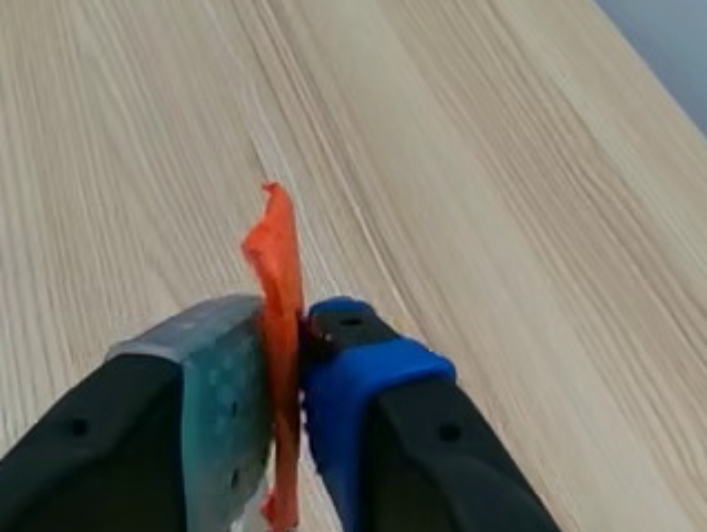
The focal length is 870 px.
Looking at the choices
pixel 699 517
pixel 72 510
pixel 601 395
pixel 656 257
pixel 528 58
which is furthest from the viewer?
pixel 528 58

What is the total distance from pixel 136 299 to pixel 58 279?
0.102 ft

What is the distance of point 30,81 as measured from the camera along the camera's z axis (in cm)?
41.0

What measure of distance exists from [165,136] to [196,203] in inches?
1.71

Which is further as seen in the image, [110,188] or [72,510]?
[110,188]

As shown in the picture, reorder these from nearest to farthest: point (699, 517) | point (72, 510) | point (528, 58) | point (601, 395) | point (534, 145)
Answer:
point (72, 510) → point (699, 517) → point (601, 395) → point (534, 145) → point (528, 58)

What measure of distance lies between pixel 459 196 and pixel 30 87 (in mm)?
205

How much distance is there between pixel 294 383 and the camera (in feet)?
0.41

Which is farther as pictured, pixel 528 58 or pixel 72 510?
pixel 528 58

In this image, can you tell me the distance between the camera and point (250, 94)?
1.425 ft

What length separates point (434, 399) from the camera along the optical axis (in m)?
0.10

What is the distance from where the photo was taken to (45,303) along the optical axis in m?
0.33

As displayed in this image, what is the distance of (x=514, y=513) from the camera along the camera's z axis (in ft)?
0.24

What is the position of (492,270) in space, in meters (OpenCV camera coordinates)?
(0.062, 0.002, 0.390)

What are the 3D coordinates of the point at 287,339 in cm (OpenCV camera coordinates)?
(-0.9, 1.0, 12.3)

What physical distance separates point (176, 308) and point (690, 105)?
1.733 feet

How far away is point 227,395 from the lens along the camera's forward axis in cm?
11.2

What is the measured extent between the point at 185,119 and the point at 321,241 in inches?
3.67

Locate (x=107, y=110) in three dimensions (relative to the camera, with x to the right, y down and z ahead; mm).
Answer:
(-113, -71, 408)

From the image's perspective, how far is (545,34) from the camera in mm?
521

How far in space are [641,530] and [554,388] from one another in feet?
0.21

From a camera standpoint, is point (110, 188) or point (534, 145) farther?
point (534, 145)

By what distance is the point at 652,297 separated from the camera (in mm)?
399
